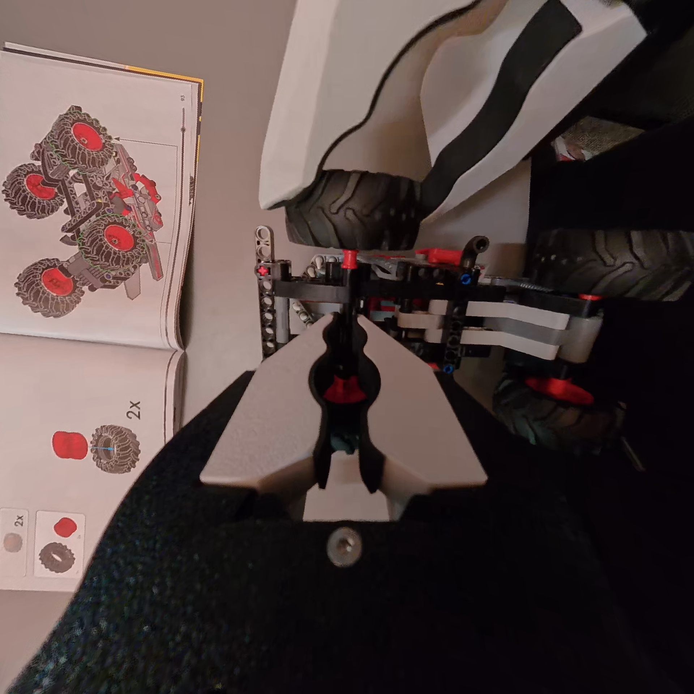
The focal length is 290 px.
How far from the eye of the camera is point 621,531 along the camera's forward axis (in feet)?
0.55

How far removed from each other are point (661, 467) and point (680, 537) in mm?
31

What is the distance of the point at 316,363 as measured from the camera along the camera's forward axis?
3.95 inches

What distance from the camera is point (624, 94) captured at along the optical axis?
10.31 inches

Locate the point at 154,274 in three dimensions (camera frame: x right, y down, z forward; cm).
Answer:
(-13.5, -5.0, 20.4)

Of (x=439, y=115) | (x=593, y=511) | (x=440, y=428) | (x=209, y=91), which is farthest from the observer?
(x=209, y=91)

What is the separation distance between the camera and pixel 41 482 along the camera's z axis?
0.708 feet

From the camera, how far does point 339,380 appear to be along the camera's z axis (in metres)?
0.14

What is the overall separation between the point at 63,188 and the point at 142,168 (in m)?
0.06

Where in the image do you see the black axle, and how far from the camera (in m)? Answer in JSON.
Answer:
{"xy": [351, 300], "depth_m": 0.135}

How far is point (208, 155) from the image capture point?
0.686ft

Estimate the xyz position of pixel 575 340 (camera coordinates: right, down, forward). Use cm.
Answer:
(10.9, -0.3, 13.8)

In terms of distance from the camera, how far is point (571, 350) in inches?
5.53

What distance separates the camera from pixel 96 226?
0.665 feet

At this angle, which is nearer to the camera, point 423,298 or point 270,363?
point 270,363

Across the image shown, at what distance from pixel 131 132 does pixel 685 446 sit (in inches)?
14.74

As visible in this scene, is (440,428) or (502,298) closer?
(440,428)

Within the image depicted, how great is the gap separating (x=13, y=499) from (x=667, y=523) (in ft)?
1.36
